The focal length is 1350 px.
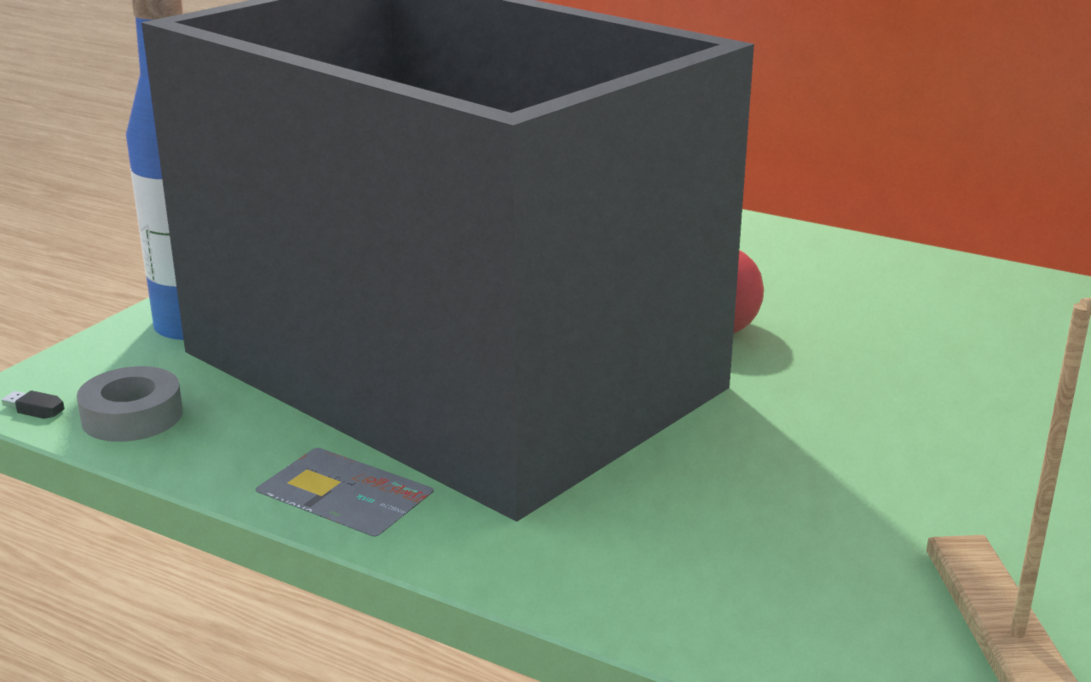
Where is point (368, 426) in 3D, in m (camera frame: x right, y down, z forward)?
(-0.103, 0.050, 0.784)

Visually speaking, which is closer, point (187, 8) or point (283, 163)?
point (283, 163)

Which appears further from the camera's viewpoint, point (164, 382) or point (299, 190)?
point (164, 382)

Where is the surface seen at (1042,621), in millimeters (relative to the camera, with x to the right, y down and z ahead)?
(239, 135, 647)

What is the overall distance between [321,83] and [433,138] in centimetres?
8.4

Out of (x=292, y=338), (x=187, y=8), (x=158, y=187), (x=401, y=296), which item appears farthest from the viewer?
(x=187, y=8)

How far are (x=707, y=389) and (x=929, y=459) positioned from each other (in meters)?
0.139

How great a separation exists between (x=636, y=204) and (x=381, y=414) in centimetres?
19.1

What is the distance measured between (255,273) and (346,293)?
0.278ft

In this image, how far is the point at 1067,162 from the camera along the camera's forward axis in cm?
113.6

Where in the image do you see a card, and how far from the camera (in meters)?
[345, 491], 0.746 meters

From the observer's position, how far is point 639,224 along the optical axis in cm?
72.5

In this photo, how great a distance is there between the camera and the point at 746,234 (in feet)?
3.560

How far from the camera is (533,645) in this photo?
2.108ft

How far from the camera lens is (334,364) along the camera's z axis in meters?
0.786

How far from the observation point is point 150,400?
801 millimetres

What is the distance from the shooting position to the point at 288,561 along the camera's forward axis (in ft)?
2.331

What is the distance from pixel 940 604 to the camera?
2.160 ft
